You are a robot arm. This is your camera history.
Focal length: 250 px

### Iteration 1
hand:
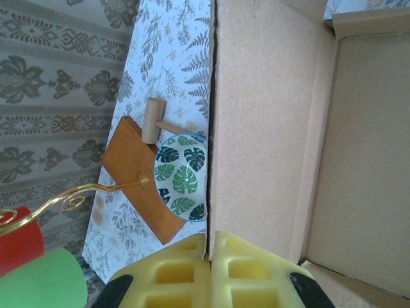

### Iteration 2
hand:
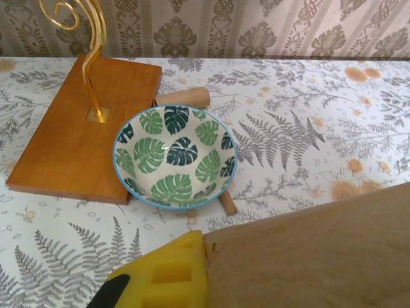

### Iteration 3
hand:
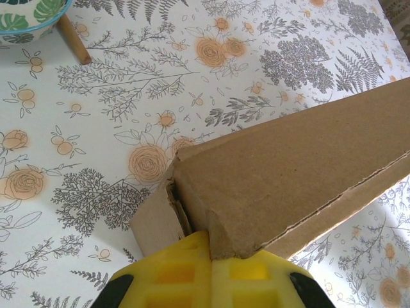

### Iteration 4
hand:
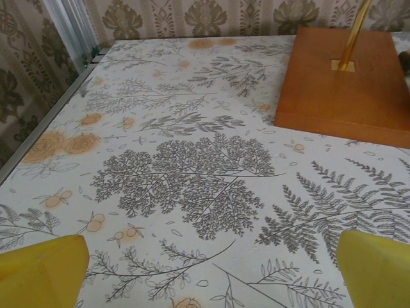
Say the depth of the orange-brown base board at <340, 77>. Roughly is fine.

The orange-brown base board at <340, 77> appears at a camera distance of 267 millimeters.

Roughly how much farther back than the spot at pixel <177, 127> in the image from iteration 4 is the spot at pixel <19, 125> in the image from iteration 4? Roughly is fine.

The additional distance from the camera to the spot at pixel <19, 125> in the image from iteration 4, beyond the spot at pixel <177, 127> in the image from iteration 4, is 70 millimeters.

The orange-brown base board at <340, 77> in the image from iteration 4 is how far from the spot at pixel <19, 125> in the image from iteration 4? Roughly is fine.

A straight line from the spot at pixel <19, 125> in the image from iteration 4 to the orange-brown base board at <340, 77> in the image from iteration 4 would be 400 millimeters long.

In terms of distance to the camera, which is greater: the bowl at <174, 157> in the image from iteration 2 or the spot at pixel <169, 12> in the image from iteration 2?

Between the spot at pixel <169, 12> in the image from iteration 2 and the bowl at <174, 157> in the image from iteration 2, the one that lies farther from the camera is the spot at pixel <169, 12> in the image from iteration 2.

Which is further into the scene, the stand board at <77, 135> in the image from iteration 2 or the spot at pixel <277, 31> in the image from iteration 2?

Of the stand board at <77, 135> in the image from iteration 2 and the spot at pixel <277, 31> in the image from iteration 2, the one farther from the camera is the spot at pixel <277, 31> in the image from iteration 2.

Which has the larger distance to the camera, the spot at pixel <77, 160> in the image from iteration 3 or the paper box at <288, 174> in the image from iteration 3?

Given the spot at pixel <77, 160> in the image from iteration 3 and the paper box at <288, 174> in the image from iteration 3, the farther one from the lens is the spot at pixel <77, 160> in the image from iteration 3.

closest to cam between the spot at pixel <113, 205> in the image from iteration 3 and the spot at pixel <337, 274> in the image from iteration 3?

The spot at pixel <113, 205> in the image from iteration 3 and the spot at pixel <337, 274> in the image from iteration 3 differ in depth, and the closer of them is the spot at pixel <113, 205> in the image from iteration 3.

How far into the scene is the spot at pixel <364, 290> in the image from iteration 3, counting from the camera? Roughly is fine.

Seen from the camera, the spot at pixel <364, 290> in the image from iteration 3 lies at a depth of 317 millimeters.

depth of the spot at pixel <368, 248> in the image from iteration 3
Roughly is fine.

The scene depth at the spot at pixel <368, 248> in the image from iteration 3 is 339 millimeters.

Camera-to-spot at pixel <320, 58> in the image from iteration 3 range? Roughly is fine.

From the look of it, the spot at pixel <320, 58> in the image from iteration 3 is 417 millimeters from the camera.

